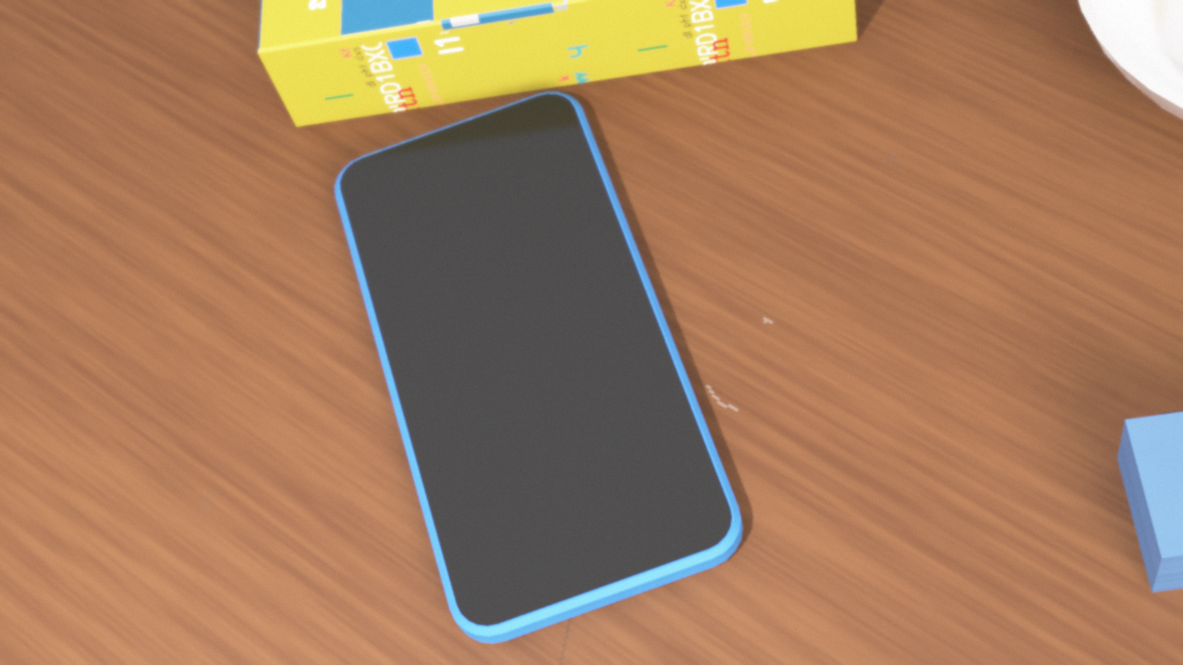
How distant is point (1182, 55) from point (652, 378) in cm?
17.3

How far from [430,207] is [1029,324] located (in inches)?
6.56

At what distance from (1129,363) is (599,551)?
0.464 ft

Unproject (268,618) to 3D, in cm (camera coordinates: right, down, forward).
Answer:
(-8.2, 7.3, 43.6)

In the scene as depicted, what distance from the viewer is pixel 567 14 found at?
1.572ft

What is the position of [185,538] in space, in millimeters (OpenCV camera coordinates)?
(-107, 54, 452)

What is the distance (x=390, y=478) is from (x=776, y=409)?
0.336 ft

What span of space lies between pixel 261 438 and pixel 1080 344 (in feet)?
0.712

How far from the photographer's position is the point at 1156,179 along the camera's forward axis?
45.6 cm

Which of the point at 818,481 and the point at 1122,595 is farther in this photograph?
the point at 818,481

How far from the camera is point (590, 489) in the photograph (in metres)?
0.429

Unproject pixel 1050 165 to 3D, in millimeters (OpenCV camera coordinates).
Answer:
(124, -45, 464)

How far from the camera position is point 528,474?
0.435 m

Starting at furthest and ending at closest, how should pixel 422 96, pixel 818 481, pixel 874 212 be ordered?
pixel 422 96
pixel 874 212
pixel 818 481

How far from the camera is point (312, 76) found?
49.6 centimetres

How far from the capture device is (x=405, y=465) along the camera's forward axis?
0.451 m

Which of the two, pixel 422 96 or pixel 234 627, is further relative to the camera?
pixel 422 96

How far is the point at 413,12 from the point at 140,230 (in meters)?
0.105

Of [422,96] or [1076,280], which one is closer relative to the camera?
[1076,280]

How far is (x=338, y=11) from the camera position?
48.8cm

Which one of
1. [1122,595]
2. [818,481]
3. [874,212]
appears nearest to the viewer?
[1122,595]

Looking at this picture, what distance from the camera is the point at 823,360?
17.55 inches

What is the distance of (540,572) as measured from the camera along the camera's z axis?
42.0 cm
